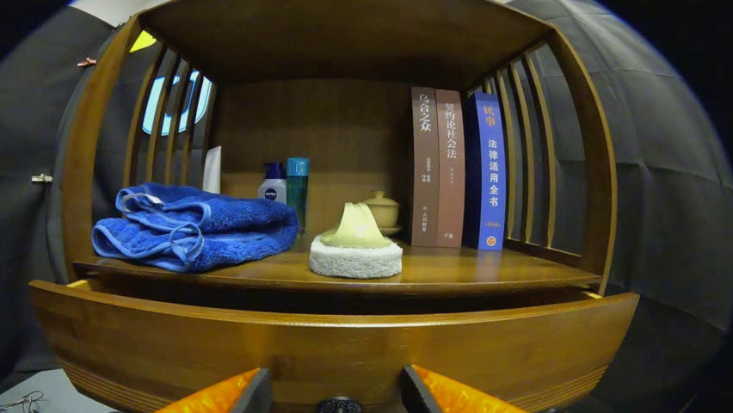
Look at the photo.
Along the camera's viewing axis, the lidded ceramic jar at (383, 211) is 43.8 centimeters out.
Looking through the camera, the surface at (243, 126) is about 51.3 centimeters away.
The range from the camera to the countertop stand small bottles at (294, 183) is 43.9 centimeters.
Of the surface at (322, 395) and the wooden countertop at (469, 275), the more distant from the viewpoint is the wooden countertop at (469, 275).
The scene depth at the surface at (427, 139) is 38.1 centimeters.
Taking depth into account, the countertop stand small bottles at (294, 183) and the lidded ceramic jar at (383, 211) are 14.8 centimeters apart.
From the lens, the surface at (415, 177) is about 38.1 centimeters away.
